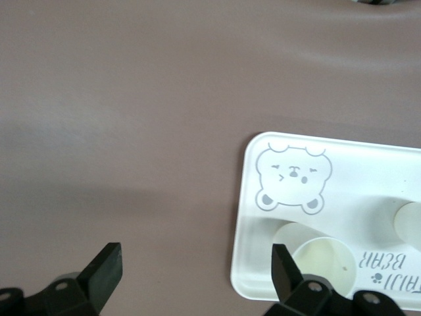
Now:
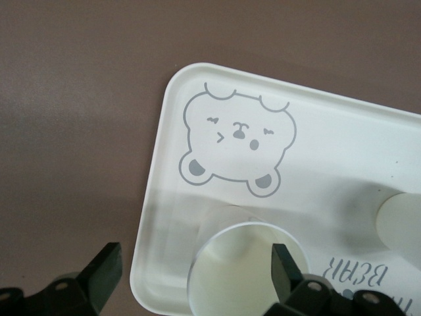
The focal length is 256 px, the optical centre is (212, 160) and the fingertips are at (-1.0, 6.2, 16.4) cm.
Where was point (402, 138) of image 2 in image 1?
[407, 164]
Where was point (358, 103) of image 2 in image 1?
[373, 145]
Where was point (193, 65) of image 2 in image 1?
[262, 134]
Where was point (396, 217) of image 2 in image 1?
[408, 221]
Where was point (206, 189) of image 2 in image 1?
[275, 212]
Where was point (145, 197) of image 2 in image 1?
[237, 223]
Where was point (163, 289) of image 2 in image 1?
[251, 283]
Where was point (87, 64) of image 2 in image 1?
[189, 138]
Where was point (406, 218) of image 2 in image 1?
[415, 221]
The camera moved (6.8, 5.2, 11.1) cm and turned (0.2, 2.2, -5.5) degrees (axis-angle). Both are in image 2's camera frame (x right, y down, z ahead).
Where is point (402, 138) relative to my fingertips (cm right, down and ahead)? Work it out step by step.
Match in image 1: (407, 164)
Lens distortion: small
Corrected for the turn = (407, 164) rotated by (-0.2, -2.2, 5.5) degrees = (391, 182)
Parallax in y = 182 − 138 = 44 px
Pixels from centre = 182 − 160 = 22 px
Depth = (focal length × move down − pixels from centre × move ahead) ÷ parallax = (256 × 5.2 − 22 × 11.1) ÷ 44 = (1331.2 − 244.2) ÷ 44 = 1087 ÷ 44 = 24.7 cm
Right of the camera ≈ 18.5 cm
Down from the camera ≈ -2.2 cm
From the fingertips = (right, down, depth) − fingertips = (18.5, -2.2, 24.7) − (-1.0, 6.2, 16.4) = (19.5, -8.4, 8.3) cm
Between the fingers? no
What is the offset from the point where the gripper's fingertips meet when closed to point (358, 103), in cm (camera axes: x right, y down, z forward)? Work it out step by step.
Match in image 1: (373, 145)
Lens distortion: small
Corrected for the turn = (373, 145) rotated by (-0.2, -2.2, 5.5) degrees = (360, 161)
Parallax in y = 161 − 103 = 58 px
Pixels from centre = 161 − 160 = 1 px
Depth = (focal length × move down − pixels from centre × move ahead) ÷ parallax = (256 × 5.2 − 1 × 11.1) ÷ 58 = (1331.2 − 11.1) ÷ 58 = 1320.1 ÷ 58 = 22.8 cm
Right of the camera = (x − centre x) × depth ÷ focal length = (358 − 212) × 22.8 ÷ 256 = 13.0 cm
Down from the camera = (y − centre y) × depth ÷ focal length = (103 − 160) × 22.8 ÷ 256 = -5.1 cm
From the fingertips = (right, down, depth) − fingertips = (13.0, -5.1, 22.8) − (-1.0, 6.2, 16.4) = (14.0, -11.3, 6.4) cm
Between the fingers? no
